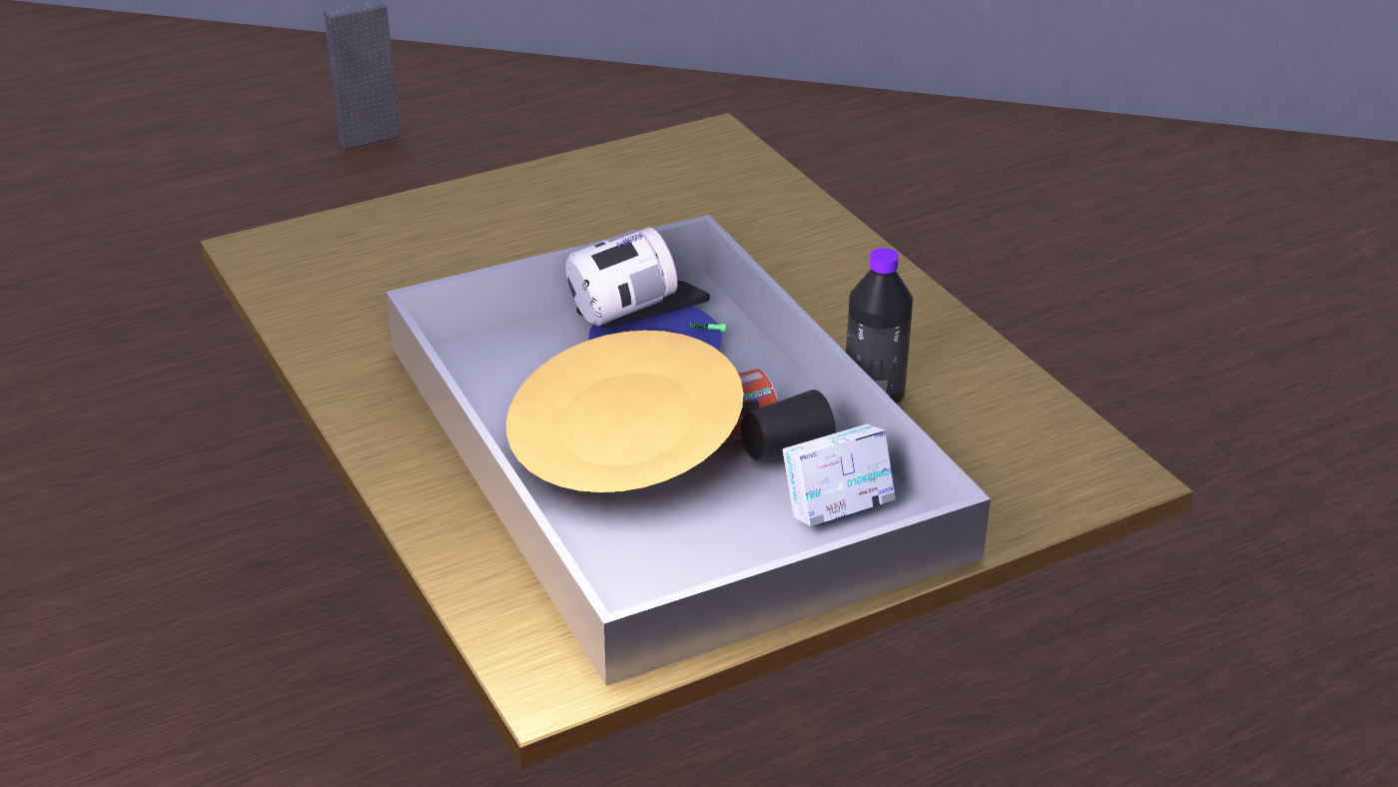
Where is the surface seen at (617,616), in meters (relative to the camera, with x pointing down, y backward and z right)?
(0.195, -1.597, -0.071)

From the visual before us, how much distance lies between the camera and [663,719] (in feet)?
9.034

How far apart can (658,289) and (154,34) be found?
3172 mm

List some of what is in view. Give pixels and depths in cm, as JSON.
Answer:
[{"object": "cup", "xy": [786, 424], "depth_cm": 184.8}, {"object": "bottle", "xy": [881, 324], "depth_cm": 191.9}]

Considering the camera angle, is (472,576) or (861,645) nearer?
(472,576)

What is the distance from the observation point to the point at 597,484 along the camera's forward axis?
1770mm

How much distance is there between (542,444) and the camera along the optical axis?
1.833 metres

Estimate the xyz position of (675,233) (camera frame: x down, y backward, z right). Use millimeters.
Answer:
(-189, -2153, -28)

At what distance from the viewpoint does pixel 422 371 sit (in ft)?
6.443

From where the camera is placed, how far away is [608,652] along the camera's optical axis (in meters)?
1.611

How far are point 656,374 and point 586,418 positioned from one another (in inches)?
3.62

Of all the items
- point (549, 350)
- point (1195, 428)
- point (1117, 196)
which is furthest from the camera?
point (1117, 196)

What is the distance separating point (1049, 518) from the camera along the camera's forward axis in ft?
6.003

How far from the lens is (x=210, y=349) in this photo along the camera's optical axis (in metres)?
3.558

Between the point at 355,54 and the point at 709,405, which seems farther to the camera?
the point at 355,54

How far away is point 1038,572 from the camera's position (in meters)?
3.034

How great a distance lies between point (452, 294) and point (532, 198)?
0.334 m

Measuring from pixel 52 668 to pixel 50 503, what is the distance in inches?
16.67
